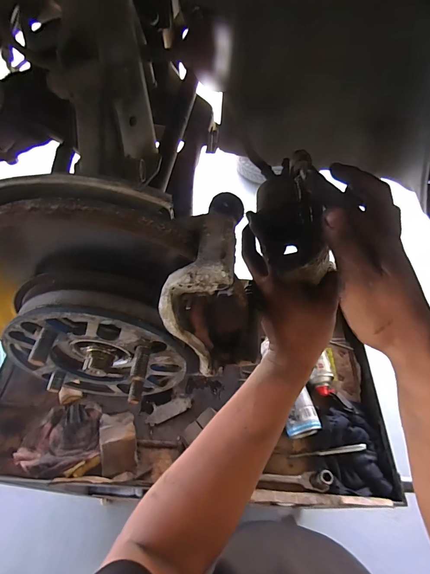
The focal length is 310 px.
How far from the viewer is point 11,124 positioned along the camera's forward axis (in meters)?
0.452

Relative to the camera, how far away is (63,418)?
63.5 centimetres

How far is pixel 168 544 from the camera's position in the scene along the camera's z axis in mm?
275

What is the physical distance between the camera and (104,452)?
0.598 m

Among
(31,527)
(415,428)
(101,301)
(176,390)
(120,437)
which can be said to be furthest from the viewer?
(31,527)

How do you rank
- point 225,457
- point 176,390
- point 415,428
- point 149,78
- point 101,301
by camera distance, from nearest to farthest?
point 101,301
point 415,428
point 225,457
point 149,78
point 176,390

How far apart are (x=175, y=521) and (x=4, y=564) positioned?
1444 millimetres

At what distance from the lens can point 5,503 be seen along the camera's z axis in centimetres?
124.8

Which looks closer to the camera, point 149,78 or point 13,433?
point 149,78

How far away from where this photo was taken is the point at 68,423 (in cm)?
62.0

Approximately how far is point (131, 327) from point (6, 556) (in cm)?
157.5

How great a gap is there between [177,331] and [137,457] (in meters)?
0.494

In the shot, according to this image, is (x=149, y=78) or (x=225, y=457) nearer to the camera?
(x=225, y=457)

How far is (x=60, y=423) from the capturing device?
24.99 inches

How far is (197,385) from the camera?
0.680 metres

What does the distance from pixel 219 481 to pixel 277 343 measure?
0.472 ft

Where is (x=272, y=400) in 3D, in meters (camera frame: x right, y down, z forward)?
(0.057, 0.113, 0.312)

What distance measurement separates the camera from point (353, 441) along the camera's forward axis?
0.604 meters

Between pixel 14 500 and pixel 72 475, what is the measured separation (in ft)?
3.374

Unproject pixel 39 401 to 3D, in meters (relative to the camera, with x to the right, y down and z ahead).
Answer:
(-0.391, 0.254, 0.700)

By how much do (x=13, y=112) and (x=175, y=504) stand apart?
532 millimetres

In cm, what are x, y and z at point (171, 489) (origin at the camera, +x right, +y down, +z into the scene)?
(-4.1, 19.2, 29.7)

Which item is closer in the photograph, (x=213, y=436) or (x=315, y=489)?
(x=213, y=436)
